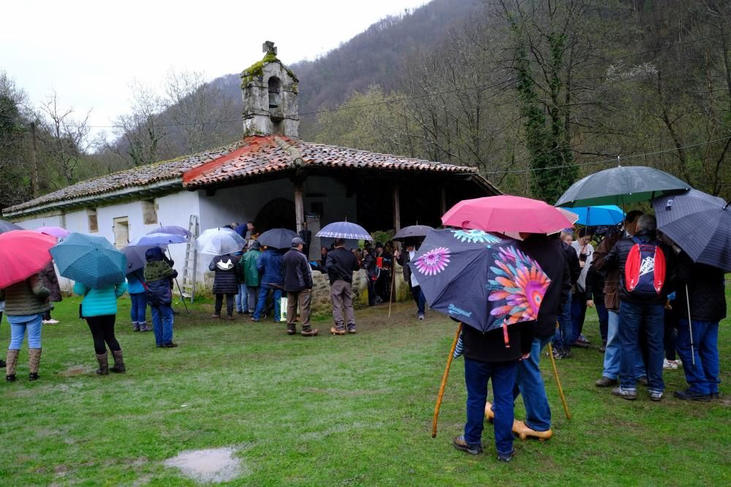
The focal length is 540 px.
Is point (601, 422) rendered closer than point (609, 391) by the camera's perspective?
Yes

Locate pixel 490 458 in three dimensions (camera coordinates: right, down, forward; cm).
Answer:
(87, 150, 375)

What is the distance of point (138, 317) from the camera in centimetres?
993

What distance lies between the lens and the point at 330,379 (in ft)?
19.9

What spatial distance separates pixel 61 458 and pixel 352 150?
1305 centimetres

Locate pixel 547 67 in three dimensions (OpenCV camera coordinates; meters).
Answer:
(7.59, -7.36, 22.56)

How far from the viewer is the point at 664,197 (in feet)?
16.9

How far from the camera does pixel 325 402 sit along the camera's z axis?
16.9 feet

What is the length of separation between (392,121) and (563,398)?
27.4 m

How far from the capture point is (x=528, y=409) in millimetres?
4090

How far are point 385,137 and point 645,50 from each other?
1334 cm

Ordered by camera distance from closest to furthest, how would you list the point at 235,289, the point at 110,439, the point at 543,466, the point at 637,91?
the point at 543,466 → the point at 110,439 → the point at 235,289 → the point at 637,91

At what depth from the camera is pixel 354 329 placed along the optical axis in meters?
9.37

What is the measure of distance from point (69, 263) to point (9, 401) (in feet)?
4.93

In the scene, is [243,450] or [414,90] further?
[414,90]

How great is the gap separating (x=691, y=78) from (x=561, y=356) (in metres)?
19.9

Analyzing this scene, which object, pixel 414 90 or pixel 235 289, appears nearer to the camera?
pixel 235 289

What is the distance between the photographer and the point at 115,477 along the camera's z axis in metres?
3.64

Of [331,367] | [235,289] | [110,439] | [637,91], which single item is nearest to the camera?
[110,439]

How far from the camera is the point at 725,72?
19.8m

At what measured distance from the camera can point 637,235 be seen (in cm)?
499

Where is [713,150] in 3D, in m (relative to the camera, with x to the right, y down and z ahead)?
(12.75, -3.42, 19.77)

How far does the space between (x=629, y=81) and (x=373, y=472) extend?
23089mm
